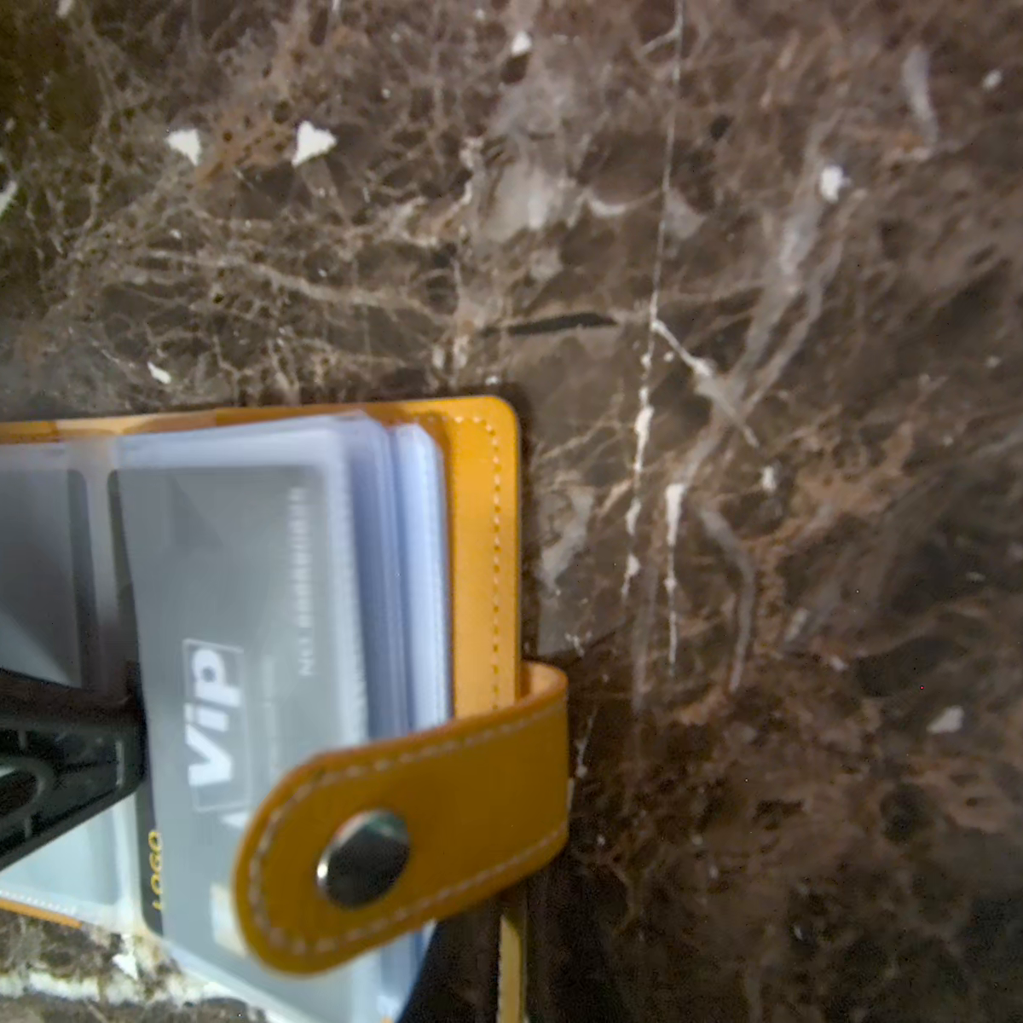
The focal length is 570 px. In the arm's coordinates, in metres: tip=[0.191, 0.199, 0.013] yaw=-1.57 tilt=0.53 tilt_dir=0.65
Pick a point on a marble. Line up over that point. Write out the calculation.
Marble: at (877, 282)
Where the gripper would land: (514, 843)
Offset right in the image: about 0.052 m
Offset up in the image: about 0.082 m
Image right, in the arm's axes = (cos(yaw), sin(yaw)) = (cos(-1.57), sin(-1.57)) = (0.001, -1.000)
Image up, in the arm's axes = (-sin(yaw), cos(yaw)) = (1.000, 0.001)
Move = offset right * image right + offset up * image up = 0.052 * (0.001, -1.000) + 0.082 * (1.000, 0.001) = (0.082, -0.052) m
New position = tip + move = (0.191, 0.199) + (0.082, -0.052) = (0.273, 0.147) m
Length of the move = sqrt(0.082^2 + (-0.052)^2) = 0.097 m
Lined up to begin with (within 0.02 m)? 0.097 >= 0.02, so no
